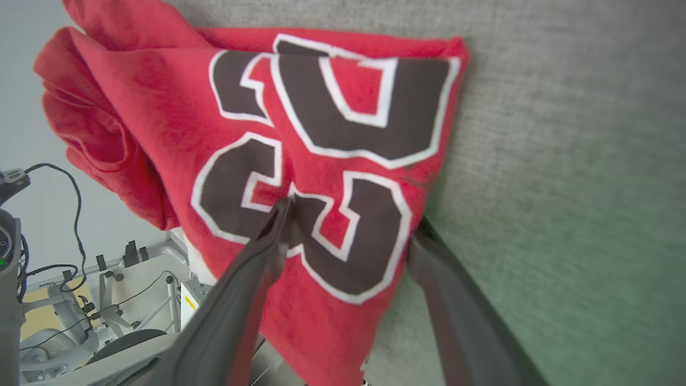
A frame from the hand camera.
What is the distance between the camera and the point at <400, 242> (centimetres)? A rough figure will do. 8 centimeters
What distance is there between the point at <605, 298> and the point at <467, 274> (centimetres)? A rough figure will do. 3 centimeters
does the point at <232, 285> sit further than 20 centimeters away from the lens no
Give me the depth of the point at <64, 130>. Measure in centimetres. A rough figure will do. 14 centimeters
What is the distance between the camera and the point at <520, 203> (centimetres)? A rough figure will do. 7 centimeters
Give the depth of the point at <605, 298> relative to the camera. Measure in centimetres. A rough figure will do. 6 centimeters
